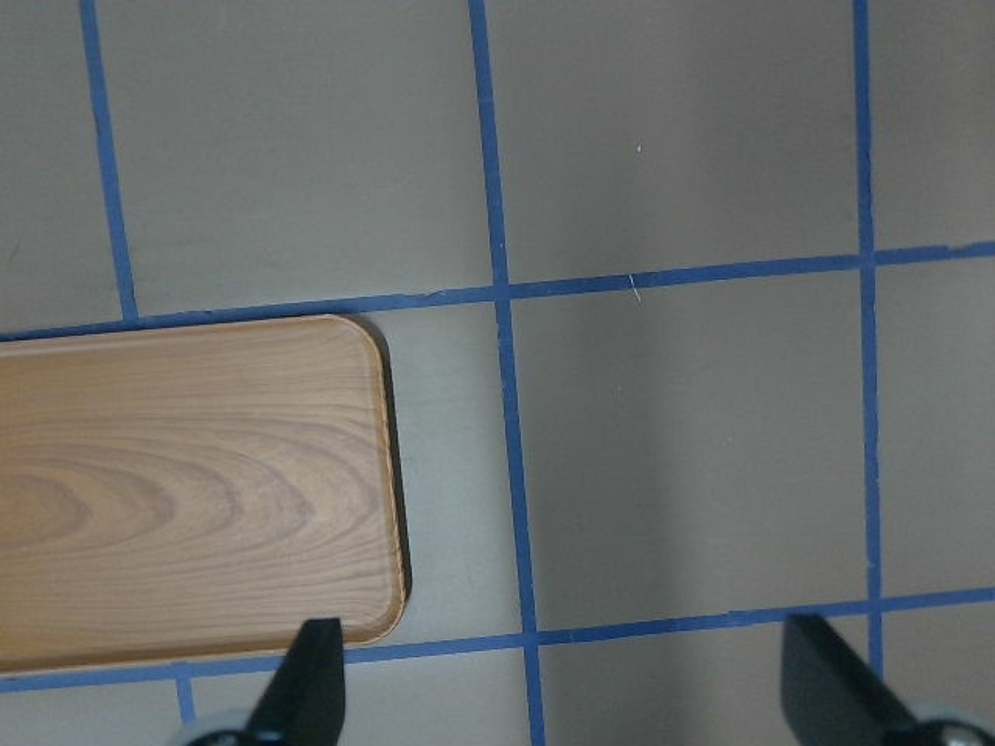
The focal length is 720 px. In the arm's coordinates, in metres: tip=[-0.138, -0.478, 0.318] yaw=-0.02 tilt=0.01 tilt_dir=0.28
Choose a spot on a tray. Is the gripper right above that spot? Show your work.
Tray: pixel (187, 484)
Spot straight below the gripper: (515, 411)
Offset right in the image: about -0.220 m
Offset up in the image: about -0.046 m
Image right, in the arm's axes = (cos(yaw), sin(yaw)) = (cos(-0.02), sin(-0.02)) = (1.000, -0.020)
Image up, in the arm's axes = (-sin(yaw), cos(yaw)) = (0.020, 1.000)
Move = offset right * image right + offset up * image up = -0.220 * (1.000, -0.020) + (-0.046) * (0.020, 1.000) = (-0.221, -0.042) m
Goal = tip + move = (-0.138, -0.478) + (-0.221, -0.042) = (-0.359, -0.520) m
Length of the move = sqrt((-0.221)^2 + (-0.042)^2) = 0.225 m
Lined up (within 0.02 m)? 0.225 >= 0.02, so no
